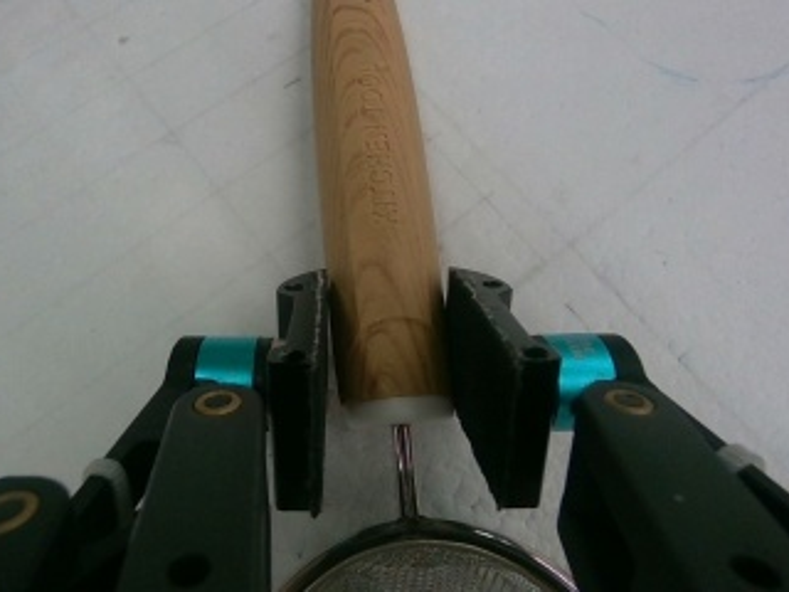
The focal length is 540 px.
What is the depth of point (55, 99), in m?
0.13
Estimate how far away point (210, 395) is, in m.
0.07
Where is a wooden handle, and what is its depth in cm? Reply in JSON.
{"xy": [378, 218], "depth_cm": 9.5}
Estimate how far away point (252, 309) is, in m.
0.12
